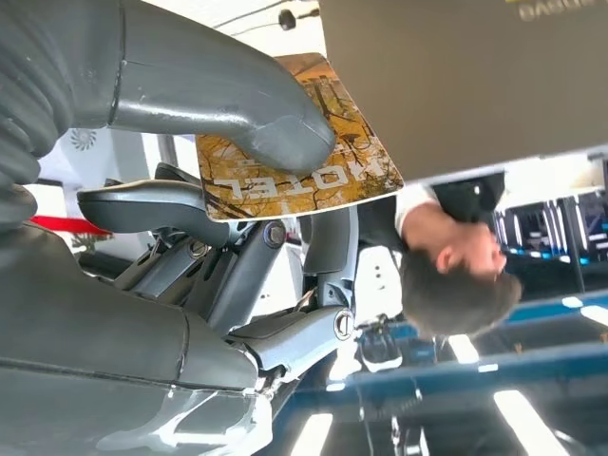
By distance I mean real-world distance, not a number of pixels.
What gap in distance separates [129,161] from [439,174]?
4.450ft

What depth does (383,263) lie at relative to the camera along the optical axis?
6.695 feet

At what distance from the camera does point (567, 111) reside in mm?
274

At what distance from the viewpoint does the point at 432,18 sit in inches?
12.75

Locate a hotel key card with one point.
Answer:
(351, 142)

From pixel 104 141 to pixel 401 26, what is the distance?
1.30m

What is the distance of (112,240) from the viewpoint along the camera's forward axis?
136.4 cm

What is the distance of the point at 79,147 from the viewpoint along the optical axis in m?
1.41

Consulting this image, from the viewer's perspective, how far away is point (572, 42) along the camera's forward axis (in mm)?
289

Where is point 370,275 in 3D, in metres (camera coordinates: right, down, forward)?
(0.333, 0.236, 2.045)

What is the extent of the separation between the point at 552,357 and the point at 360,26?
419.5 cm

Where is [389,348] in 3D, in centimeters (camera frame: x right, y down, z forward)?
(44.8, 62.4, 210.0)

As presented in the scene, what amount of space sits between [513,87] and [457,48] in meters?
0.05

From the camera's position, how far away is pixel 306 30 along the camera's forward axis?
0.51 m

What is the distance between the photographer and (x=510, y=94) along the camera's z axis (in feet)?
0.95
